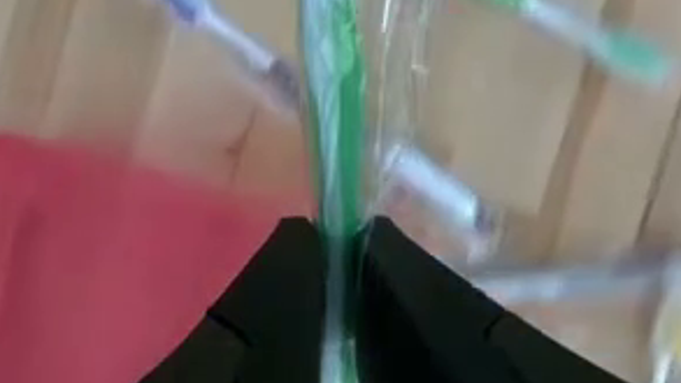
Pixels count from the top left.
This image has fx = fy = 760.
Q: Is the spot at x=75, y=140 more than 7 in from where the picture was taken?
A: yep
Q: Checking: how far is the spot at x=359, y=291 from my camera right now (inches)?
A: 3.7 in
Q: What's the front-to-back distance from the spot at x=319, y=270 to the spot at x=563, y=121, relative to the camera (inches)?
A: 9.6 in
